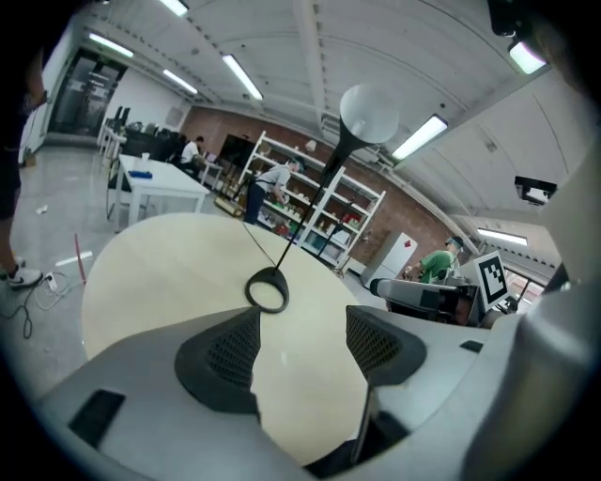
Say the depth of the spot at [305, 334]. 0.35 metres.
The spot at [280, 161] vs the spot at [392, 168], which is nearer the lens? The spot at [392, 168].
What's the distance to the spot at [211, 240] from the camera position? 0.51 metres.
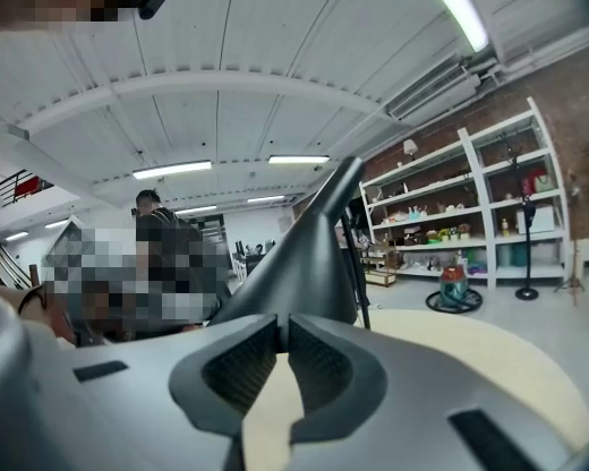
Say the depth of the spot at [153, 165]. 2.34 metres.
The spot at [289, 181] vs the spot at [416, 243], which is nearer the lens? The spot at [416, 243].
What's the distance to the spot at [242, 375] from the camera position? 0.06 metres.
